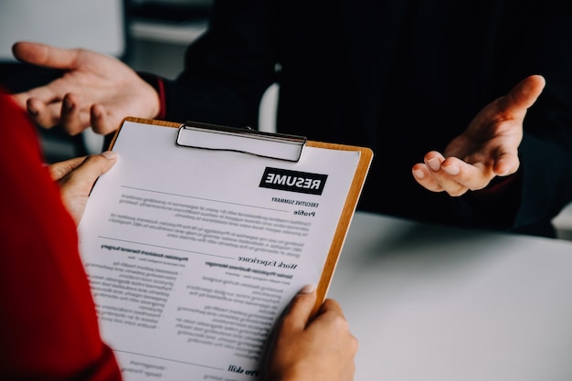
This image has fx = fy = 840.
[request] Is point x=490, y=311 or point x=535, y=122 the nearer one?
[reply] point x=490, y=311
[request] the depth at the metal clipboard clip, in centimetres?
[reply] 76.8 cm
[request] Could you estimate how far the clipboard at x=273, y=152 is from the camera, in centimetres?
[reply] 75.5 cm
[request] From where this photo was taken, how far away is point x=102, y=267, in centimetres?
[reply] 71.8 cm
